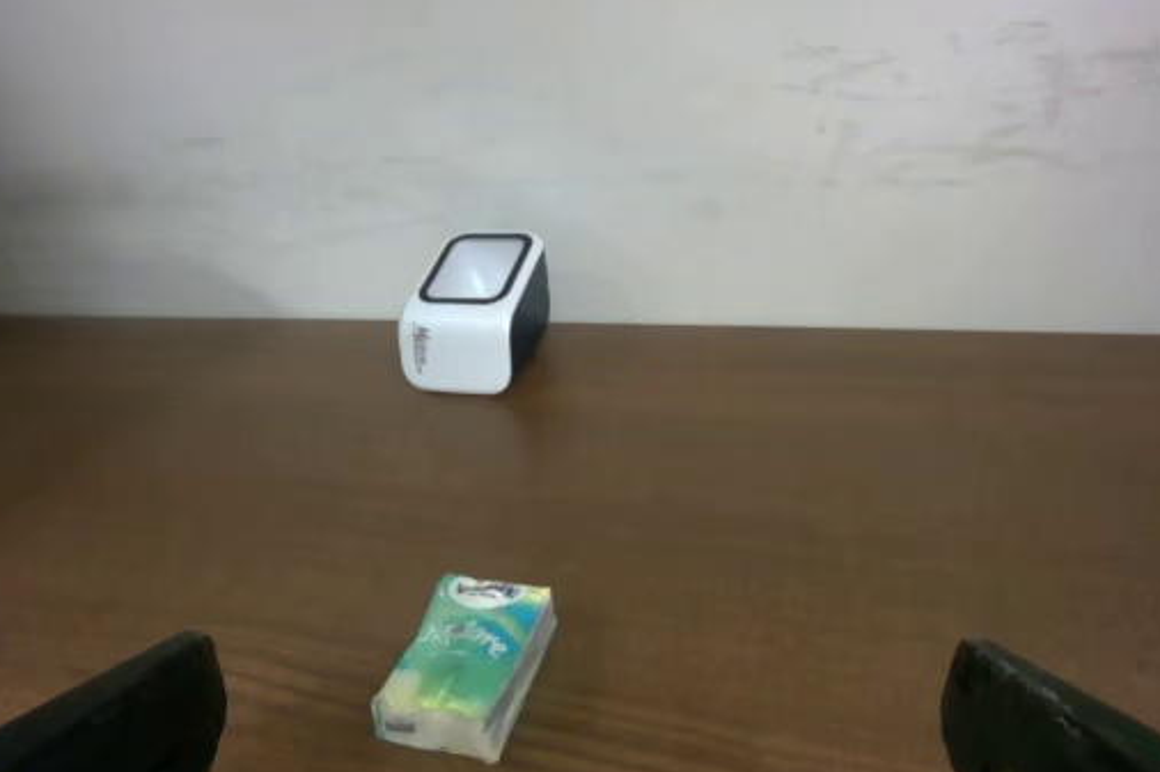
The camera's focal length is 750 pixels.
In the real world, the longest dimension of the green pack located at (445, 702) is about 7.1 cm.
